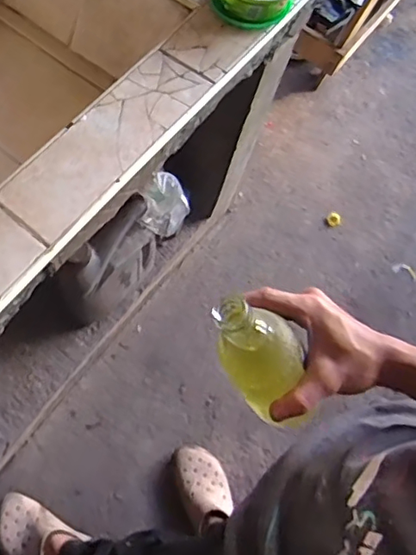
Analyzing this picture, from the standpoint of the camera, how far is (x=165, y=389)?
1412mm

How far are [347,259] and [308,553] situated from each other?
137.7cm

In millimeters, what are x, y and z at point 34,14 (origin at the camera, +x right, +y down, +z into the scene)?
(-316, -481, 860)

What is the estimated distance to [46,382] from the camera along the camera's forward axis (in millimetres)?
1257

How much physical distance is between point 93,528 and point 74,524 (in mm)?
42

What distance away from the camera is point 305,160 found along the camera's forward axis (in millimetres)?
1752

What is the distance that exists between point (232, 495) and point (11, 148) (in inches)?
36.12

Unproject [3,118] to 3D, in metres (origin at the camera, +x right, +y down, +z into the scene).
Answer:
(-0.340, -0.263, 0.811)

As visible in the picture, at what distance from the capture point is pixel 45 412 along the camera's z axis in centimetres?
131.5

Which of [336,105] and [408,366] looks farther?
[336,105]

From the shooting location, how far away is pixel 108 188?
0.588m

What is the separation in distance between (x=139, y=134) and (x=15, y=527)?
3.104 feet

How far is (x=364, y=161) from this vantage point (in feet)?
5.973

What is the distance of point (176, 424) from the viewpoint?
1.391 m

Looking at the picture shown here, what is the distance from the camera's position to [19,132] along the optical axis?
0.804 metres

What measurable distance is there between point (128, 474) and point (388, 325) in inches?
35.91

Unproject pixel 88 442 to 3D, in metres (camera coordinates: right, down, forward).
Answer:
(-0.289, 0.360, 1.335)

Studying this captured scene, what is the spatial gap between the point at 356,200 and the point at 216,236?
1.606ft

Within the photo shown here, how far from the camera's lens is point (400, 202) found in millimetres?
1793
